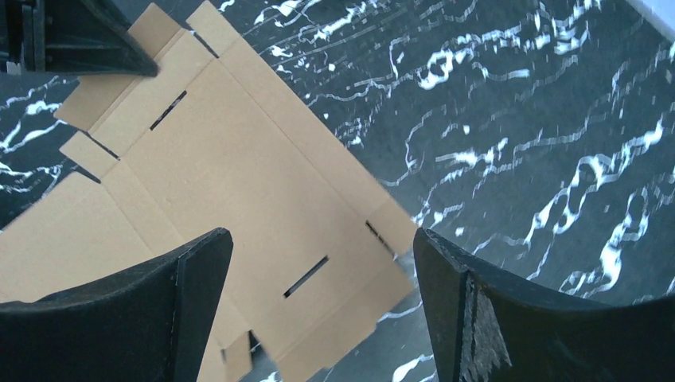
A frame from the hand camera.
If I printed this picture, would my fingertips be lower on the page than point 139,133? Yes.
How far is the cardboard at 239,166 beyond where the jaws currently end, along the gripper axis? Still 13.7 centimetres.
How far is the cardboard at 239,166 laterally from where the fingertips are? Estimate: 7.9 centimetres left.
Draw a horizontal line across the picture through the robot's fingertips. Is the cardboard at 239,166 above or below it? In the picture, the cardboard at 239,166 is above the robot's fingertips.
